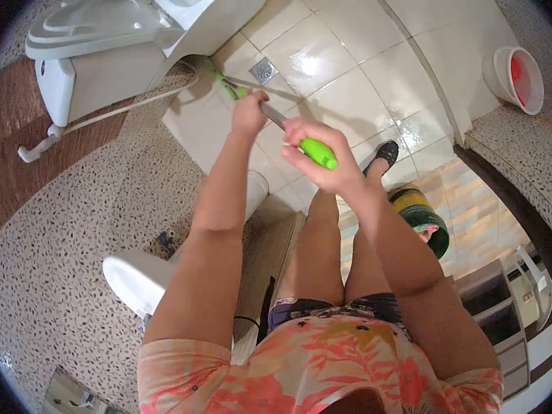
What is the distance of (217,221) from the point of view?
30.1 centimetres

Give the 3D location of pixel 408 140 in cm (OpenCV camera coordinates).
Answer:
(59.0, -30.2, 78.2)

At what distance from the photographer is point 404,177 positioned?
89.8 cm

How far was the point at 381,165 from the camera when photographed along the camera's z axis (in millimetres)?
843

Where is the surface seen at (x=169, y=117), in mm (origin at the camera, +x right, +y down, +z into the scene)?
(-625, -520, 1049)

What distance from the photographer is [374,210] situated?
247 mm

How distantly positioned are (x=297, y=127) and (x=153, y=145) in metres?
1.008

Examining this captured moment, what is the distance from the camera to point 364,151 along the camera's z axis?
0.852 m

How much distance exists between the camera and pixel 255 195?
1048 mm

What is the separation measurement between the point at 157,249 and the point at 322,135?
836 millimetres

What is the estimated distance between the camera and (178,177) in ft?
3.415

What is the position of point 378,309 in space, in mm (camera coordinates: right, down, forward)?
(84, 84, 144)

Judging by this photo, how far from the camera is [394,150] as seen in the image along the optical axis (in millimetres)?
819

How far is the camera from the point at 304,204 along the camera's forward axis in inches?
44.77
